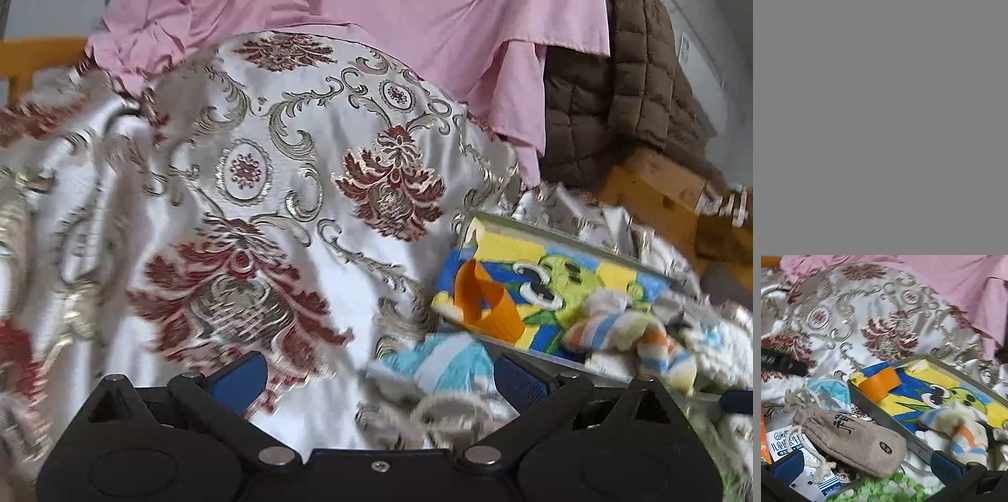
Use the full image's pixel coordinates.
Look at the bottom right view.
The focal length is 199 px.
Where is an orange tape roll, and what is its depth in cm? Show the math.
Position in the image: (878, 383)
Edges: (873, 375), (888, 394)
Apparent size = √((888 - 873)² + (394 - 375)²) = 24 px
Real size ≈ 3.8 cm
Distance = focal length · real size / apparent size = 199 · 3.8 / 24 = 31.5 cm
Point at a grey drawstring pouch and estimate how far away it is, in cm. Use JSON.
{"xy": [854, 440], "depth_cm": 19.1}
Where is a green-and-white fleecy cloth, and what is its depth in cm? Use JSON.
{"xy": [886, 488], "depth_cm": 17.5}
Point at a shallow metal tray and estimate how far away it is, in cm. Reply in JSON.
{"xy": [878, 411], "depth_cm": 28.4}
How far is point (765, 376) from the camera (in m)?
0.300
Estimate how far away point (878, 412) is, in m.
0.286
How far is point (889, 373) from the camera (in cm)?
35.5
